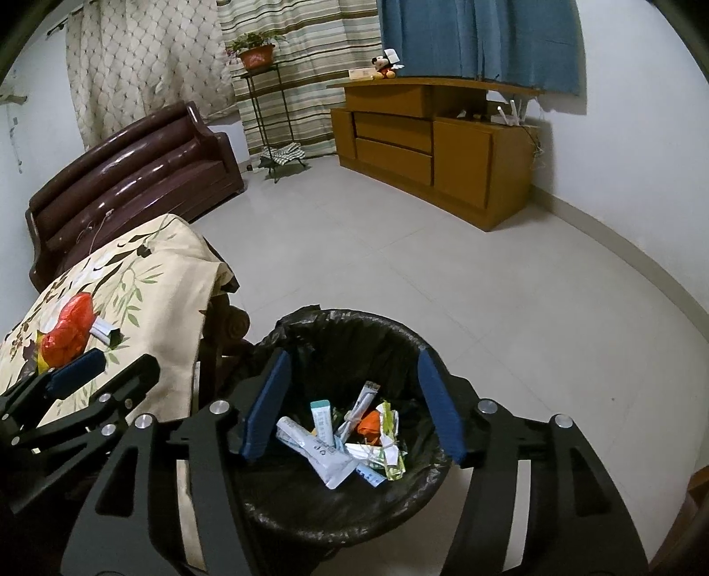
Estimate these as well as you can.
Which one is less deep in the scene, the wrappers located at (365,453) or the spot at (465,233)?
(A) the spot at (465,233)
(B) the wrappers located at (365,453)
(B)
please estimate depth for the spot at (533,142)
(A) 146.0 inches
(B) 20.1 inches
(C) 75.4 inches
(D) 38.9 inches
(D)
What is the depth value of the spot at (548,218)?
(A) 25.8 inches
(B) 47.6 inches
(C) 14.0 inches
(B)
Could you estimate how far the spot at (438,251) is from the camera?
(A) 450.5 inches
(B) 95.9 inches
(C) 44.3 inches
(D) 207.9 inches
(C)
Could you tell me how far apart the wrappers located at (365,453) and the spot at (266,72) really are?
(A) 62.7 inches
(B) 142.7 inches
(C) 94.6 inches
(C)
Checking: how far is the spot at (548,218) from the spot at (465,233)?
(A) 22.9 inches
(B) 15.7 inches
(A)
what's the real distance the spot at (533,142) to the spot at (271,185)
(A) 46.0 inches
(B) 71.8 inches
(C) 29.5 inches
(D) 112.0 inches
(B)
